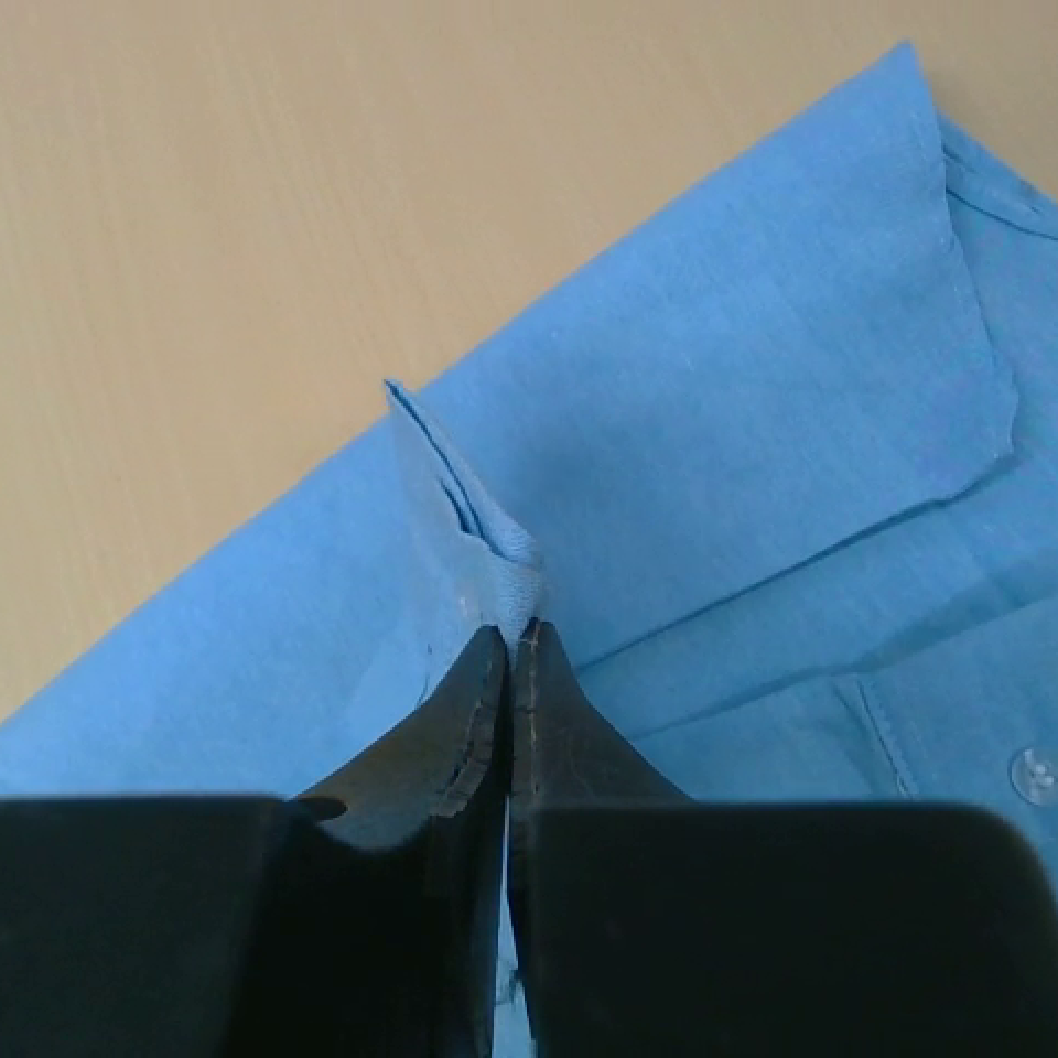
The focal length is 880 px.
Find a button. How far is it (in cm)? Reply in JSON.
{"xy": [1041, 776], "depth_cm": 18.0}
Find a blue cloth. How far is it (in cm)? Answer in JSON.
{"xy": [865, 461], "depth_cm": 22.0}
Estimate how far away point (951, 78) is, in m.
0.237
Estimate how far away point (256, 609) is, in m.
0.254
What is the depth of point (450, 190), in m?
0.271
